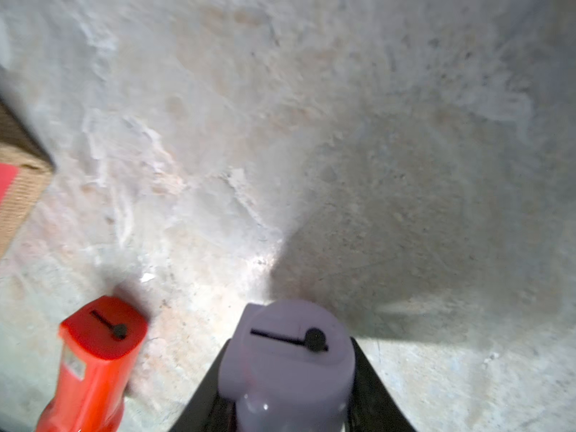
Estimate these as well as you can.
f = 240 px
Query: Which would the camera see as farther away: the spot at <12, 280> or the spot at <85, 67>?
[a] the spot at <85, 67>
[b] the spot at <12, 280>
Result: [b] the spot at <12, 280>
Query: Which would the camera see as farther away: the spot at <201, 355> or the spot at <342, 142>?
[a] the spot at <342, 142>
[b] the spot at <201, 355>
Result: [b] the spot at <201, 355>
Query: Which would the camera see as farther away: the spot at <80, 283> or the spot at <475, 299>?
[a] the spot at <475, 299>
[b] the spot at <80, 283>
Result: [b] the spot at <80, 283>
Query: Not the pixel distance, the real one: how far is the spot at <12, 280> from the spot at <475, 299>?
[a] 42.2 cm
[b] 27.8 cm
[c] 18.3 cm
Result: [b] 27.8 cm
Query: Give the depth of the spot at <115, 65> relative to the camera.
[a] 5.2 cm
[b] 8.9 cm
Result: [b] 8.9 cm
